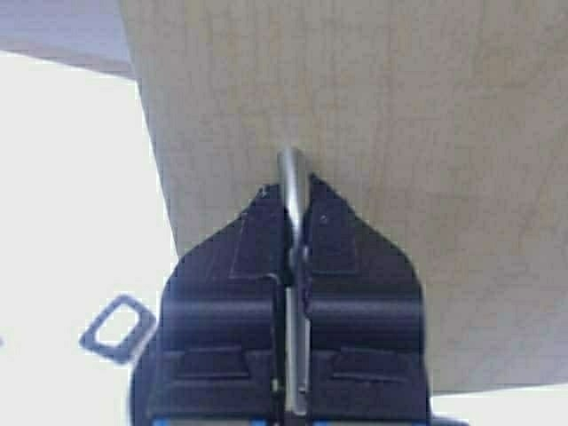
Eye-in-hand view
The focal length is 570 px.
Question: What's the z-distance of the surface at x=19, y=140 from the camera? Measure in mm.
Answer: In camera coordinates, the surface at x=19, y=140 has a depth of 805 mm.

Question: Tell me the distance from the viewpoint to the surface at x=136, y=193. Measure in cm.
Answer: The estimated depth of the surface at x=136, y=193 from the camera is 73.7 cm.

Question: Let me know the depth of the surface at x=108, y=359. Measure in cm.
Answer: The range from the camera to the surface at x=108, y=359 is 56.2 cm.

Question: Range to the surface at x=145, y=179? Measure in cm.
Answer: The distance from the camera to the surface at x=145, y=179 is 75.4 cm.

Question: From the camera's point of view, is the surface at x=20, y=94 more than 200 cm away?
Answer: no

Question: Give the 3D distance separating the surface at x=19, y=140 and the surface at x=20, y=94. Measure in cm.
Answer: A string stretched from the surface at x=19, y=140 to the surface at x=20, y=94 would measure 12.9 cm.

